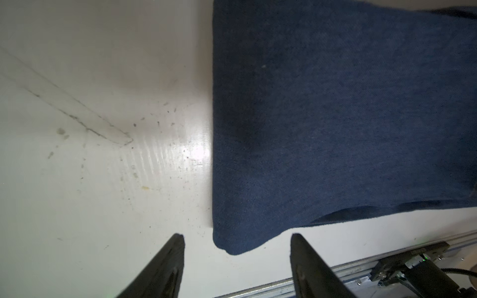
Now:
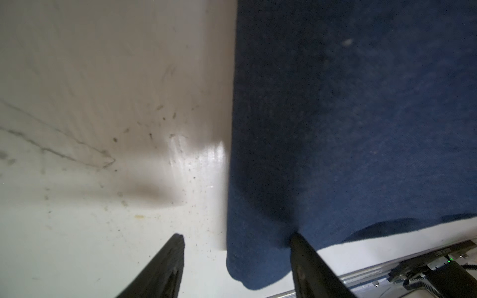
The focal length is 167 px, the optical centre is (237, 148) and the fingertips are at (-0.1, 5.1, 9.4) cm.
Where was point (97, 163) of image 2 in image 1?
[120, 141]
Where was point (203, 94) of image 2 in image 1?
[194, 96]
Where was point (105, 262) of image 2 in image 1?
[115, 228]
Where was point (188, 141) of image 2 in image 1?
[183, 129]
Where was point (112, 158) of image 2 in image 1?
[131, 138]
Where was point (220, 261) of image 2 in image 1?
[208, 238]
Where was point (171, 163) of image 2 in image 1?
[171, 144]
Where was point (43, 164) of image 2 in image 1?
[85, 140]
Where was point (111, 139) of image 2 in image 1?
[132, 124]
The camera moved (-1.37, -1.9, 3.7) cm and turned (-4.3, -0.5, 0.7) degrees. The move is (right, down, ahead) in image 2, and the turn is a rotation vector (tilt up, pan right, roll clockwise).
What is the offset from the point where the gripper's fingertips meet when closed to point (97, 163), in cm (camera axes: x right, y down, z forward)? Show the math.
Match in image 1: (120, 141)
Lens distortion: small
With the camera's turn undone = (120, 141) rotated by (4.3, 0.5, -0.7) degrees = (121, 130)
Parallax in y = 130 - 163 = -33 px
Pixels from centre = 130 - 148 = -18 px
Depth = (focal length * move down - pixels from centre * move ahead) / parallax = (167 * (-1.9) - (-18) * 3.7) / (-33) = (-317.3 - (-66.6)) / (-33) = -250.7 / (-33) = 7.6 cm
Right of the camera = (x - centre x) * depth / focal length = (97 - 237) * 7.6 / 167 = -6.4 cm
Down from the camera = (y - centre y) * depth / focal length = (163 - 148) * 7.6 / 167 = 0.7 cm
From the fingertips = (right, down, depth) - fingertips = (-6.4, 0.7, 7.6) - (-0.1, 5.1, 9.4) = (-6.3, -4.4, -1.8) cm
If I closed now, would that point be between the fingertips? no
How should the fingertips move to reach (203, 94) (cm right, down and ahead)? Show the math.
Match in image 1: (194, 96)
Lens distortion: small
With the camera's turn undone = (194, 96) rotated by (4.3, 0.5, -0.7) degrees = (194, 83)
Parallax in y = 83 - 94 = -11 px
Pixels from centre = 83 - 148 = -65 px
Depth = (focal length * move down - pixels from centre * move ahead) / parallax = (167 * (-1.9) - (-65) * 3.7) / (-11) = (-317.3 - (-240.5)) / (-11) = -76.8 / (-11) = 7.0 cm
Right of the camera: about -1.4 cm
Down from the camera: about -2.1 cm
From the fingertips = (right, down, depth) - fingertips = (-1.4, -2.1, 7.0) - (-0.1, 5.1, 9.4) = (-1.3, -7.2, -2.4) cm
If I closed now, would that point be between the fingertips? no
